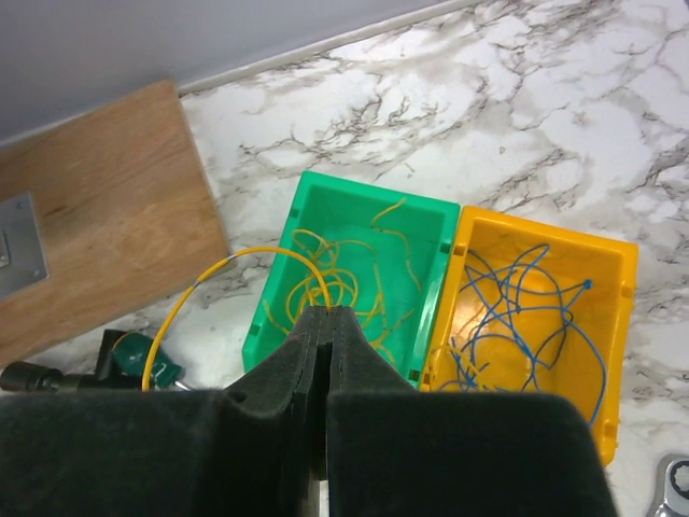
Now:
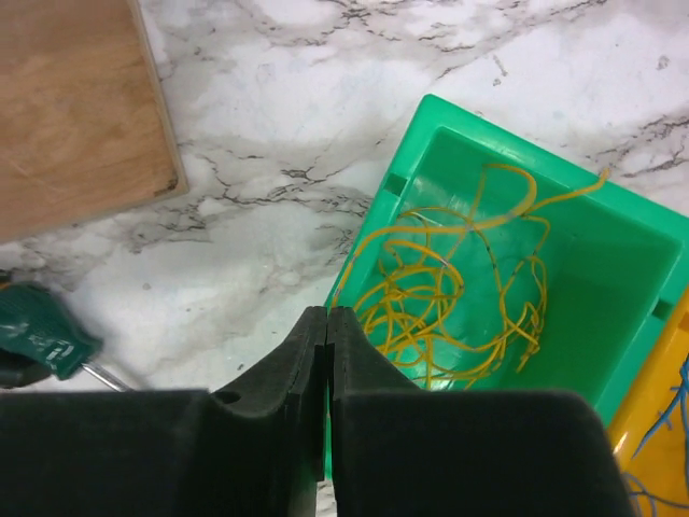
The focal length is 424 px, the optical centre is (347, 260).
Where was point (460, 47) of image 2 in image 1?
[384, 162]
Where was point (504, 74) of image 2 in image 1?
[413, 171]
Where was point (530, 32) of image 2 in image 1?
[422, 148]
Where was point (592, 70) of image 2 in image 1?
[463, 160]
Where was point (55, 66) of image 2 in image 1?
[160, 207]
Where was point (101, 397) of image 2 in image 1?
on the gripper
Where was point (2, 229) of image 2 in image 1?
[127, 303]
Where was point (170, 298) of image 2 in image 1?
[228, 334]
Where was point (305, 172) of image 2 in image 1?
hidden
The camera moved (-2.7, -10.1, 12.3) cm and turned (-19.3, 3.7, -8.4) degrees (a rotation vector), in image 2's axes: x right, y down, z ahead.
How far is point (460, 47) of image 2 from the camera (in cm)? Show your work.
Match in image 1: (384, 162)
Lens distortion: small
Corrected for the turn = (384, 162) rotated by (19.3, -3.7, 8.4) degrees = (387, -1)
Parallax in x = 387 - 460 = -73 px
Pixels from centre = 387 - 347 = 40 px
Depth = (focal length * move right - pixels from centre * move ahead) / parallax = (424 * (-2.7) - 40 * 12.3) / (-73) = (-1144.8 - 492) / (-73) = -1636.8 / (-73) = 22.4 cm
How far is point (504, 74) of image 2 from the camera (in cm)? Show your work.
Match in image 1: (413, 171)
Lens distortion: small
Corrected for the turn = (413, 171) rotated by (19.3, -3.7, 8.4) degrees = (417, 17)
Parallax in x = 417 - 504 = -87 px
Pixels from centre = 417 - 347 = 70 px
Depth = (focal length * move right - pixels from centre * move ahead) / parallax = (424 * (-2.7) - 70 * 12.3) / (-87) = (-1144.8 - 861) / (-87) = -2005.8 / (-87) = 23.1 cm
